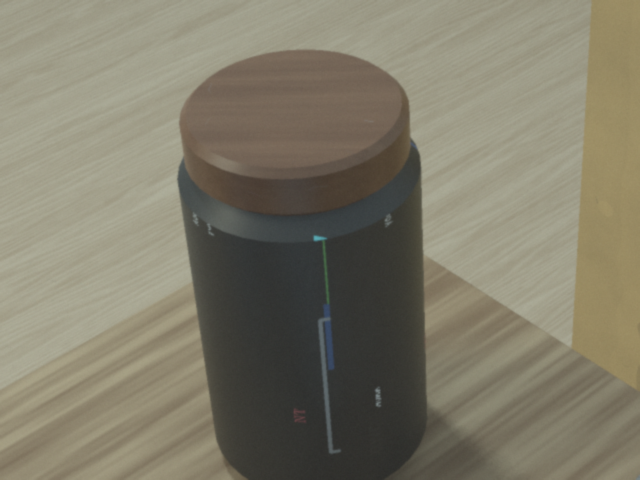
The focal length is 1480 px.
Need depth of the jar at x=307, y=264 from the camera. I need it in centimetres. A rough figure will do. Leave out the unit.
38

How far into the scene is the surface at x=344, y=87, counting from the camera, in centimetres? A rough figure will do. Leave out the unit.
40

Please give distance of the surface at x=344, y=87 from the jar at x=307, y=264. I need it in centimetres. A rough figure will do. Leave out the unit.
5

does the surface at x=154, y=449 sit further than 30 centimetres away from the lens
Yes.

the depth at the surface at x=186, y=214, in centimetres? A rough figure will do. Leave out the unit.
40

